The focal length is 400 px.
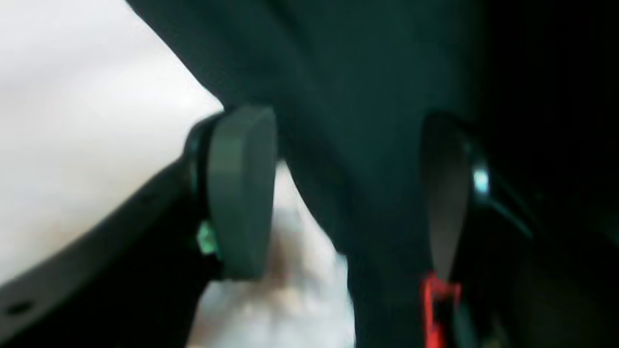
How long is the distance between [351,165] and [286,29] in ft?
0.285

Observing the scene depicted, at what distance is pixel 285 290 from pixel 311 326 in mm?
30

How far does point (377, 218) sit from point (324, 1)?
0.441 feet

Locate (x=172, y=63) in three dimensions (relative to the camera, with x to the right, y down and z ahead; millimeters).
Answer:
(-69, -56, 210)

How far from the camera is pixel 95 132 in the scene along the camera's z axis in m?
0.203

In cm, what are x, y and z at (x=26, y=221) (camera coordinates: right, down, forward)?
(-13.0, 2.2, 19.9)

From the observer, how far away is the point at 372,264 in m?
0.258

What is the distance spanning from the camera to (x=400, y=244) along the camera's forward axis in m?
0.263

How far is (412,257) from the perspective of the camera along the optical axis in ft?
0.876

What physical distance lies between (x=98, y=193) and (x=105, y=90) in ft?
0.164

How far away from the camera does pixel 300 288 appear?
0.246 meters

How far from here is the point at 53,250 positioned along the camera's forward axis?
205 mm

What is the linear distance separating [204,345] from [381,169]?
0.475 ft

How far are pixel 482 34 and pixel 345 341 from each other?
22.3 cm

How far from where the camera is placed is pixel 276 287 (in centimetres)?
24.1

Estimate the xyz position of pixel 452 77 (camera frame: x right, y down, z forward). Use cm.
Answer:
(9.6, -6.4, 26.1)

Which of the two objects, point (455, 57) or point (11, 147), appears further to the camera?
point (455, 57)

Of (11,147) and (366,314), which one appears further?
(366,314)

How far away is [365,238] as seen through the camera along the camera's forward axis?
255 millimetres

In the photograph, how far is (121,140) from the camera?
0.207 m
